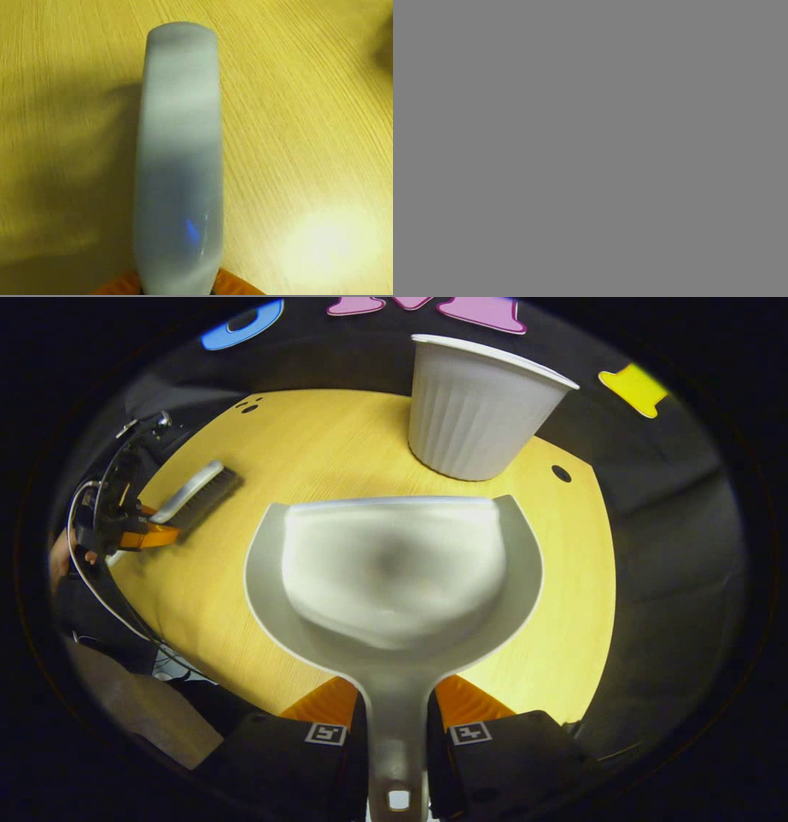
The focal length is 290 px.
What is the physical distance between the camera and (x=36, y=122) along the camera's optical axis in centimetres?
20.8

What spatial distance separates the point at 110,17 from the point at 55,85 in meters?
0.091

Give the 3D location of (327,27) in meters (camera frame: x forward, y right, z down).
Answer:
(0.230, 0.125, -0.125)

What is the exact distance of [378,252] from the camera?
17.2 centimetres

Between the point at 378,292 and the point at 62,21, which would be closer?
the point at 378,292

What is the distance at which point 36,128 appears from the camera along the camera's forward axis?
20.7 centimetres

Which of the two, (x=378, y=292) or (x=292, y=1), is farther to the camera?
(x=292, y=1)

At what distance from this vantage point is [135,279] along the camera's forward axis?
0.121 metres

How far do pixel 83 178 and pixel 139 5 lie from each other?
0.187m

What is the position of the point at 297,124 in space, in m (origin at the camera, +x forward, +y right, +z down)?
(0.203, 0.075, -0.019)

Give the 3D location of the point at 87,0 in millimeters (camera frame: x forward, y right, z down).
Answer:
(249, -110, -173)

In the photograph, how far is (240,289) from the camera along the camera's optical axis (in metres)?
0.115

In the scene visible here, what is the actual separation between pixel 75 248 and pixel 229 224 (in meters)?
0.109

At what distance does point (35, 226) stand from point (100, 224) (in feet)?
0.179

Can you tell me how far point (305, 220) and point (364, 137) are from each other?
0.285 feet

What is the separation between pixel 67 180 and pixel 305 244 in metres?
0.175

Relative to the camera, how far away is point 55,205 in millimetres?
189

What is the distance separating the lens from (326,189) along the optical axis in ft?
0.616

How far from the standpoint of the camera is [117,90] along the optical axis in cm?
21.3

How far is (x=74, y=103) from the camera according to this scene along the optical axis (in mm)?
211
